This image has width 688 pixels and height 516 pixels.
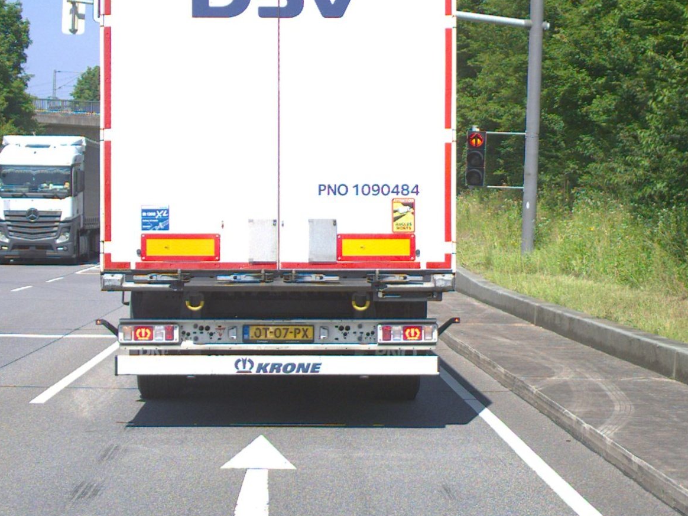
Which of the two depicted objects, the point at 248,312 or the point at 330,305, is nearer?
the point at 248,312

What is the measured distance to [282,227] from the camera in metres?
14.7

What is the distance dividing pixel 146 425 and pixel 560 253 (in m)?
25.1

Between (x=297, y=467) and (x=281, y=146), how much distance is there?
2745 mm

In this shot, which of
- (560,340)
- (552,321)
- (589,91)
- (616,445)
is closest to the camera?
(616,445)

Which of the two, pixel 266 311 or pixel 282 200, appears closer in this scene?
pixel 282 200

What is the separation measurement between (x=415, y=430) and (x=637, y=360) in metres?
6.67

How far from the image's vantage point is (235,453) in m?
13.9

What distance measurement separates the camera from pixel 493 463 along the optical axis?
522 inches

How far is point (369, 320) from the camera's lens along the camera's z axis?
16311 millimetres

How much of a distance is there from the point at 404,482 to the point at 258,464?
1.23 meters

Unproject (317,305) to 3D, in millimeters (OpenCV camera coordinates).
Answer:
(-236, 414, 17829)

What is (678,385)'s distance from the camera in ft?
60.3

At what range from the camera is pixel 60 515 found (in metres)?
10.9

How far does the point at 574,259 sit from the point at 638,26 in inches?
209

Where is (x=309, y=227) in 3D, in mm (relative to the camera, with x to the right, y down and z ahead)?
(-252, -218, 14715)

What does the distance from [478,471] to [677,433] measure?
1934 millimetres

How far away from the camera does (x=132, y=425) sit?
15.3 m

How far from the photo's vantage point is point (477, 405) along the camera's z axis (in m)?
17.6

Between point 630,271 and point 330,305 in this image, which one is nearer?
point 330,305

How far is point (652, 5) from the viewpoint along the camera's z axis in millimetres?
39485

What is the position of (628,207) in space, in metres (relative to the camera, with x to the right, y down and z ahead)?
(5.68, -1.00, 40.58)

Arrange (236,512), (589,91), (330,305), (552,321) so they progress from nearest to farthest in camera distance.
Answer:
1. (236,512)
2. (330,305)
3. (552,321)
4. (589,91)
